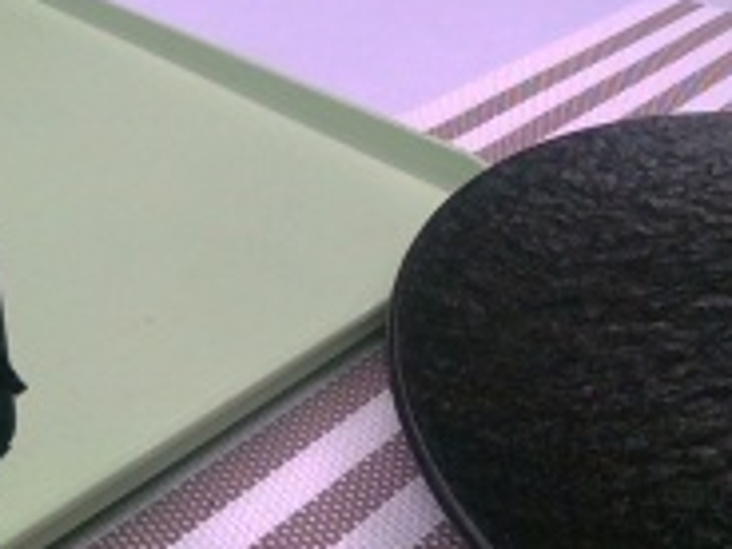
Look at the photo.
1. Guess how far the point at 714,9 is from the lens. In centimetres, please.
40.5
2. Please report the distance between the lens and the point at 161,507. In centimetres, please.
17.9
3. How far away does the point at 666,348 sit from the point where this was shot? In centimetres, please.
20.1
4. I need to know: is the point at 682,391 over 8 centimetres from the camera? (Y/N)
Y
